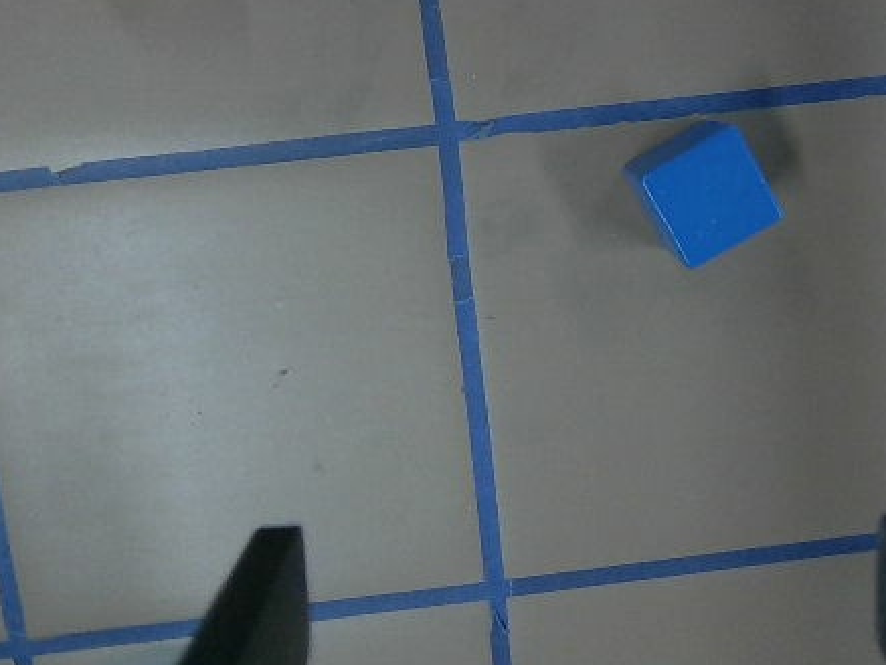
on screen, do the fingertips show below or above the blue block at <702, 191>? below
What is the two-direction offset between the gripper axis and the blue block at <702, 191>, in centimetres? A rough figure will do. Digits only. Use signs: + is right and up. (7, 3)
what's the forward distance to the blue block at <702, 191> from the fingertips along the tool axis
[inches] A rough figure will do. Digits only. 10
